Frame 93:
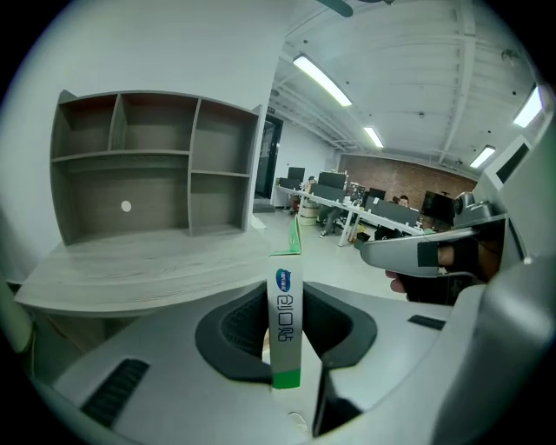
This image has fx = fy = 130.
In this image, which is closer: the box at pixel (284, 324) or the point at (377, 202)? box at pixel (284, 324)
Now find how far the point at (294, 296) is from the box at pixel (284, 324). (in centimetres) 2.3
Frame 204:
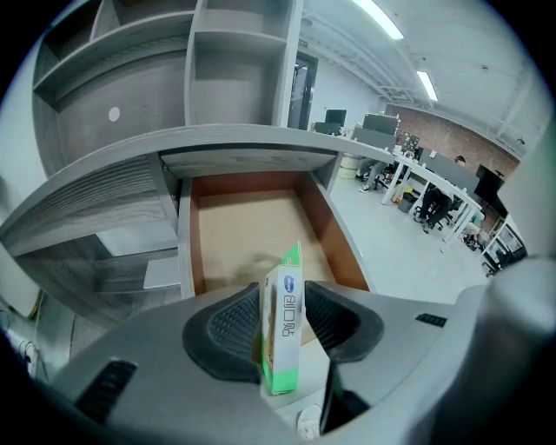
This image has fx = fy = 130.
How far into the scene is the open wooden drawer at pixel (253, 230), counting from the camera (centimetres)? 18.9
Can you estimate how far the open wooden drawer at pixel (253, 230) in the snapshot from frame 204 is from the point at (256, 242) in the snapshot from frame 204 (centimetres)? 1.9
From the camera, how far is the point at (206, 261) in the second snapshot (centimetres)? 15.2
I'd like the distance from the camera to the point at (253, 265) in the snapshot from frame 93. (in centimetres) 40.8
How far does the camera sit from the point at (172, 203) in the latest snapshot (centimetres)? 11.7
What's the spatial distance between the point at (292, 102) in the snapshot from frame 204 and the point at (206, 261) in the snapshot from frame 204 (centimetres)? 402.3
